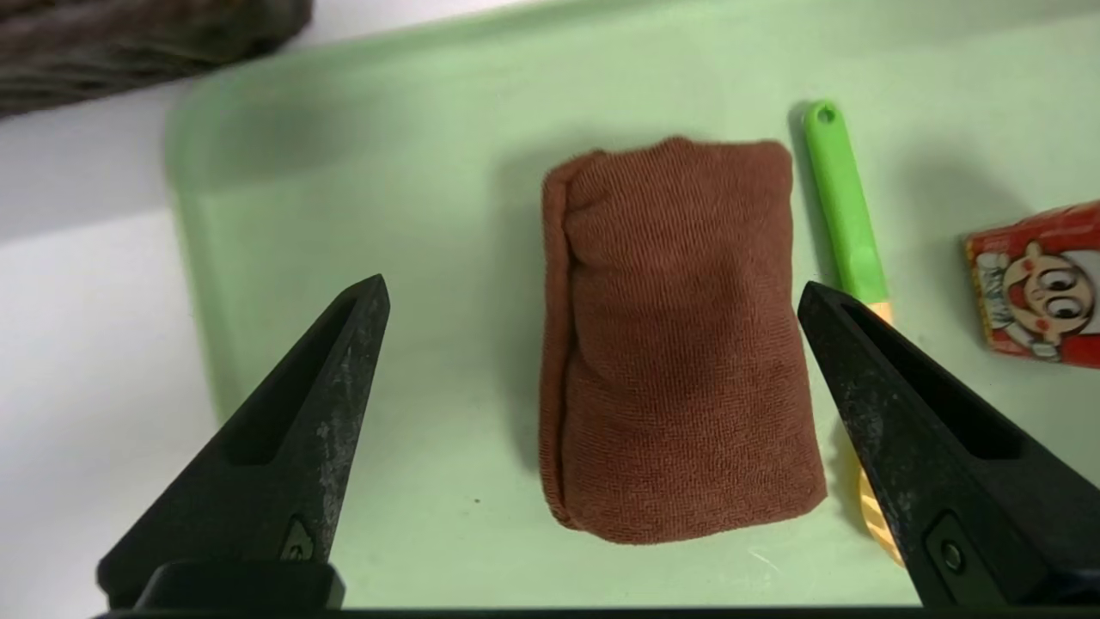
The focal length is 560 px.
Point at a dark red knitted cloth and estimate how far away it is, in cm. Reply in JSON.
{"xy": [681, 458], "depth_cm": 15.9}
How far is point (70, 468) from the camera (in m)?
0.226
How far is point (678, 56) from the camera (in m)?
0.215
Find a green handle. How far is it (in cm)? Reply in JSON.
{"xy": [827, 131], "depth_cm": 20.2}
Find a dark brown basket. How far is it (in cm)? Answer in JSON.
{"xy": [200, 39], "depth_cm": 18.2}
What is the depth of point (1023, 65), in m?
0.211
